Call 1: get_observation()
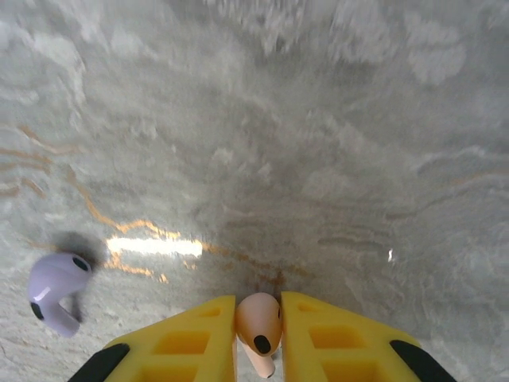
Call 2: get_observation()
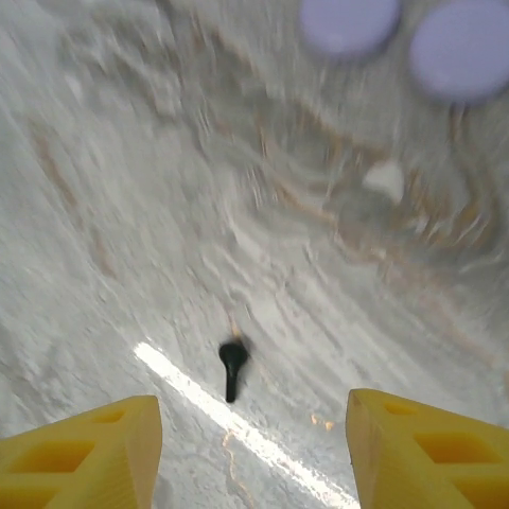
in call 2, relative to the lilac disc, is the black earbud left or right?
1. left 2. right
1

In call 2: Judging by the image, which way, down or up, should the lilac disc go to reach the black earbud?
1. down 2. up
1

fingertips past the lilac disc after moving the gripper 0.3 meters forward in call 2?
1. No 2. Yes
2

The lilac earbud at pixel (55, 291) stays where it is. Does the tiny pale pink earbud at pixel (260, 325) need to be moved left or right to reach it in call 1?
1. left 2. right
1

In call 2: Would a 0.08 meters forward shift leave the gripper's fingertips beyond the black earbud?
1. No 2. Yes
1

